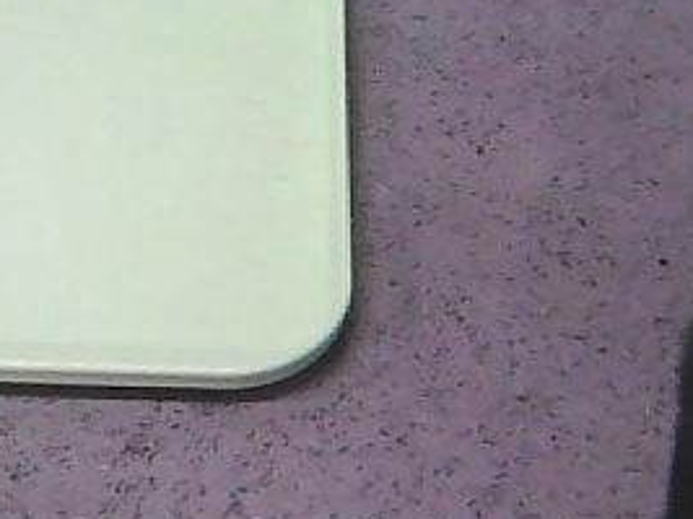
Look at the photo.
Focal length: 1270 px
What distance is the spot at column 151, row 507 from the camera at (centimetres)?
32 centimetres
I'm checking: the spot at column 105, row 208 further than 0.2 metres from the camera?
yes
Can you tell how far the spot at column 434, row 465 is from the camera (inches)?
13 inches
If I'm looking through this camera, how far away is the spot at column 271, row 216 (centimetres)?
39 centimetres
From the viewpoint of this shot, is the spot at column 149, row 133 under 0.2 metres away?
no
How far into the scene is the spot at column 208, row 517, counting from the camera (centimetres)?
32 centimetres
